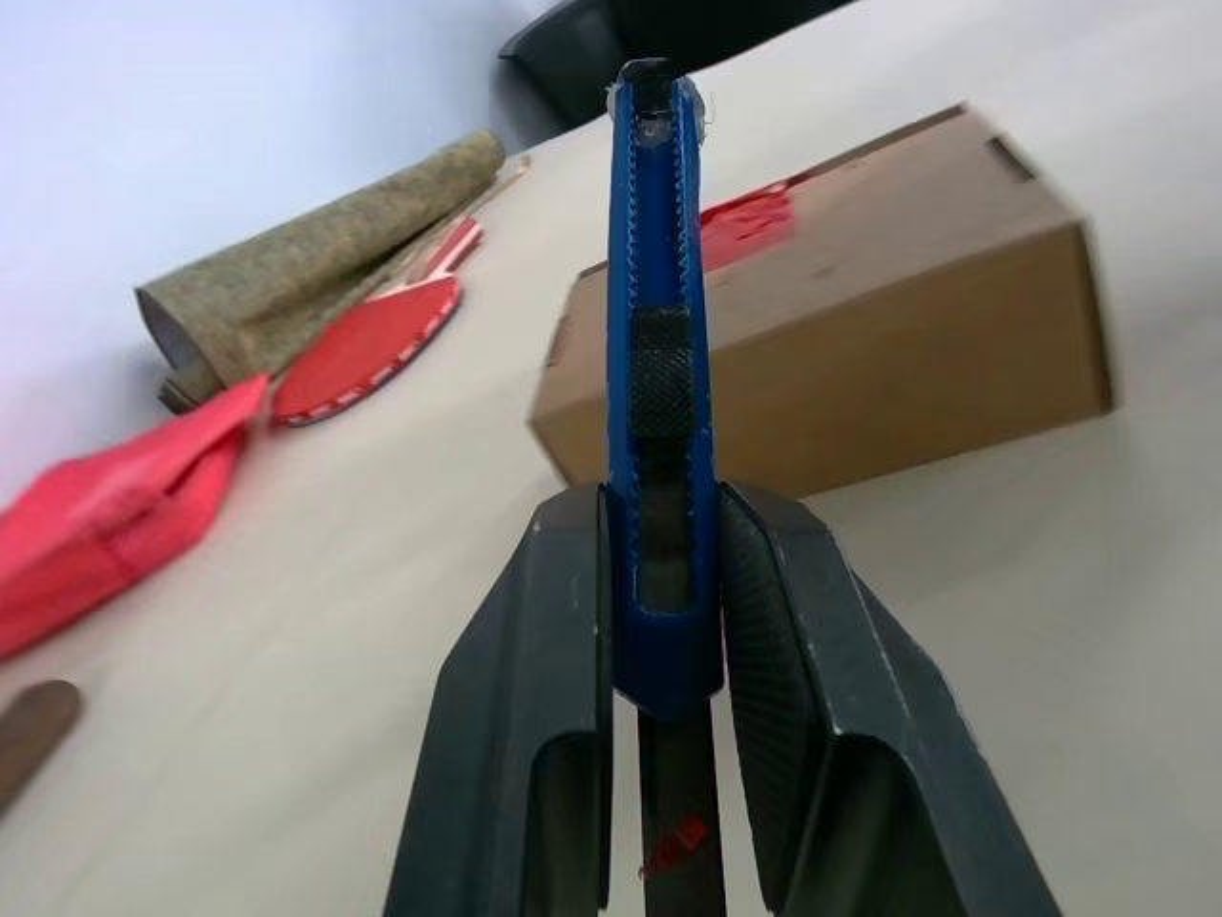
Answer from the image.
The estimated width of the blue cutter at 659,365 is 1.4 centimetres.
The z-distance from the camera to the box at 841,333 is 19.0 centimetres.
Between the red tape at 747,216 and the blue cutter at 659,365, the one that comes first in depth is the blue cutter.
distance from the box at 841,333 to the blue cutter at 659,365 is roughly 10.6 centimetres
